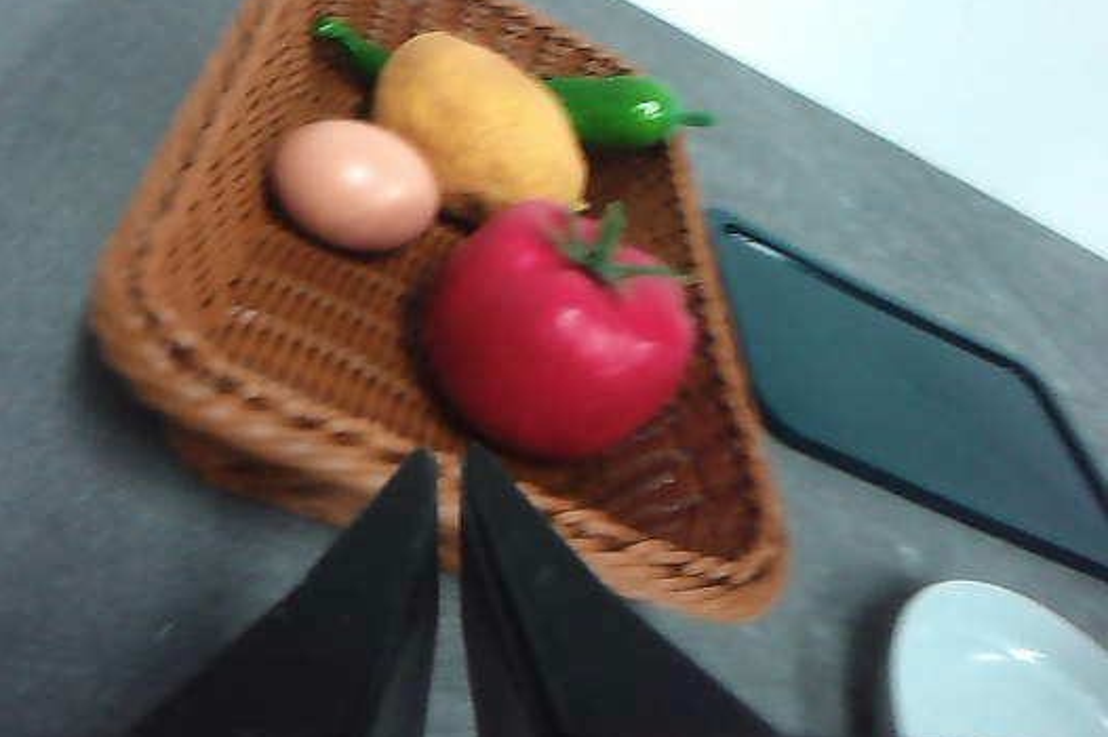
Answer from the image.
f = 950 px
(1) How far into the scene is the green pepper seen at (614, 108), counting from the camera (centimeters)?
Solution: 41 centimeters
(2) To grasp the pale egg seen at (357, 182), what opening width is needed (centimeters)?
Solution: 6 centimeters
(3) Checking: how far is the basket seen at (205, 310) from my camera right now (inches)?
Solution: 11 inches
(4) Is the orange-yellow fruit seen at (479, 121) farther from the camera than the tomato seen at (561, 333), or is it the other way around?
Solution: The orange-yellow fruit
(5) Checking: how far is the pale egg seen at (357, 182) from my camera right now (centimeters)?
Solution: 32 centimeters
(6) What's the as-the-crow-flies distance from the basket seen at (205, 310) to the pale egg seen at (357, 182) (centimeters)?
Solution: 7 centimeters
